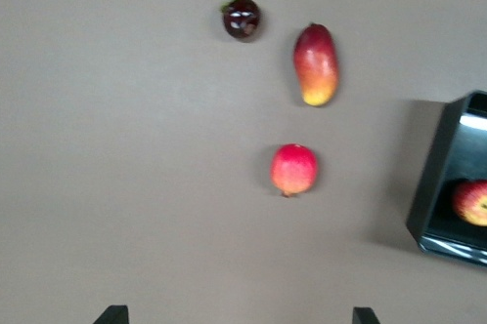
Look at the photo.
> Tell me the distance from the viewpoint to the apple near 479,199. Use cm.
approximately 57.1 cm
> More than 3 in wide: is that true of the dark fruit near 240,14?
nope
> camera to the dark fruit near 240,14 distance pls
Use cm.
approximately 57.1 cm
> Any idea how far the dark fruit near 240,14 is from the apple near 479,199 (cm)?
approximately 46.0 cm
